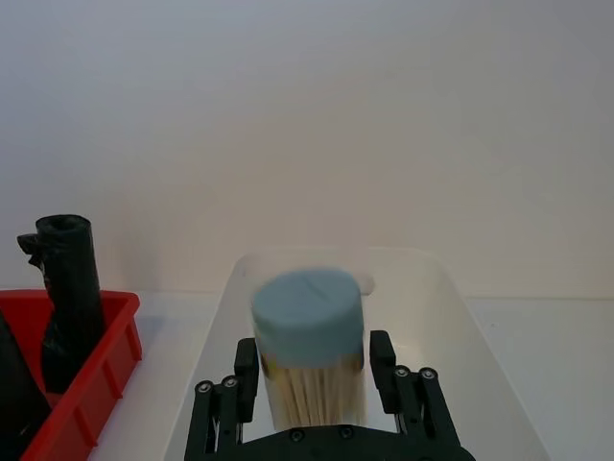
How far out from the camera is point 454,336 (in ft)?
0.999

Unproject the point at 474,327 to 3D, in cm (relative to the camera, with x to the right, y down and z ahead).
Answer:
(12.2, 6.9, 27.1)

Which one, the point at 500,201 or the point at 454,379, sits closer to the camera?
the point at 454,379

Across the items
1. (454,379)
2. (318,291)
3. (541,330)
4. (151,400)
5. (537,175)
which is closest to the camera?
(318,291)

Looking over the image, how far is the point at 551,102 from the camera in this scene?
36.0cm

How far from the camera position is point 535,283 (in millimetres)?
463

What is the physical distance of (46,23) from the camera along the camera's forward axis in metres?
0.355

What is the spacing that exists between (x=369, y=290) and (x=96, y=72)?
35.2cm

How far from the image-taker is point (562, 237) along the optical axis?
0.430 meters

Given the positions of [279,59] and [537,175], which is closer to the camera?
[279,59]

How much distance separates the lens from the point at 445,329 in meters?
0.323

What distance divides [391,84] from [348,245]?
185mm

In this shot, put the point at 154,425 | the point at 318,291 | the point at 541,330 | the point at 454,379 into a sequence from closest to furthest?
the point at 318,291, the point at 454,379, the point at 154,425, the point at 541,330

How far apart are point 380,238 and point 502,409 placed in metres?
0.243

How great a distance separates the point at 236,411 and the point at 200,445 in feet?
0.065

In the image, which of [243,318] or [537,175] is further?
[537,175]

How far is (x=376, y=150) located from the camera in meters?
0.396

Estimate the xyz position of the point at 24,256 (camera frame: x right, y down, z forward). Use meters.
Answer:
(-0.367, 0.034, 0.489)

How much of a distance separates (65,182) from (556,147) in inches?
21.18

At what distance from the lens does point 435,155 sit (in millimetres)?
394

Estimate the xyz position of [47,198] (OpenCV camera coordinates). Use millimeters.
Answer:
(-307, -39, 446)

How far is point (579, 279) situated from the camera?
1.491ft

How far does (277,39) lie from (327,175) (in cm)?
14.2
